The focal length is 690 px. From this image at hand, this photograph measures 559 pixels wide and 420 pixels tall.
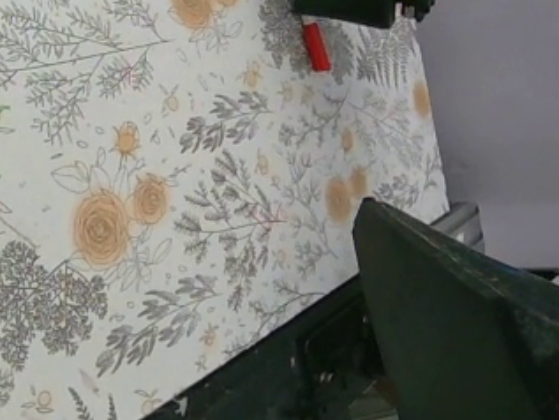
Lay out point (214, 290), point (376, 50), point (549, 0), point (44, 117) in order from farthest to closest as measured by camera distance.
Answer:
point (549, 0) > point (376, 50) > point (214, 290) > point (44, 117)

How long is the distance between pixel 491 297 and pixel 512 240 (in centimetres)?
76.6

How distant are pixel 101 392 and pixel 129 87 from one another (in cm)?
16.9

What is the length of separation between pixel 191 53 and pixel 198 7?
34 millimetres

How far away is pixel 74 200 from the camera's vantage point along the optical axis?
354mm

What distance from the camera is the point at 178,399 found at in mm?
416

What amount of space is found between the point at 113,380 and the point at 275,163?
20.8cm

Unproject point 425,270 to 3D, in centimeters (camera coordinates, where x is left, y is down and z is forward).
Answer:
(-2.3, 0.9, 11.8)

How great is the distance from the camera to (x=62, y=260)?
0.34 m

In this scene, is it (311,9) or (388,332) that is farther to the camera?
(311,9)

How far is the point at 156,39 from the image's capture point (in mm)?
411

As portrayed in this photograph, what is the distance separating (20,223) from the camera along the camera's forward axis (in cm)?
32.4

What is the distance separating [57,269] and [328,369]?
259 millimetres

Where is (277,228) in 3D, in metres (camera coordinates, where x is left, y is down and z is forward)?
(0.002, 0.012, 0.508)

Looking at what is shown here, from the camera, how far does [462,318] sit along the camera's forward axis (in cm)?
10.6

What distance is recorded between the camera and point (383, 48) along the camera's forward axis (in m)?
0.68

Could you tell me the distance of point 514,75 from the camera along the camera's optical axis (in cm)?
77.2

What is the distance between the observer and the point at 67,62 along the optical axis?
1.155 ft

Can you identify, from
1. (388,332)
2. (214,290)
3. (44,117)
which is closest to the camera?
(388,332)

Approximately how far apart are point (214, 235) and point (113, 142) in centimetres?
10.1

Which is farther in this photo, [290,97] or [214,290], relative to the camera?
[290,97]

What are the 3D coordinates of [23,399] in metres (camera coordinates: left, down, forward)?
(0.121, 0.090, 0.323)

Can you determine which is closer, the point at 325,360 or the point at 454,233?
the point at 325,360
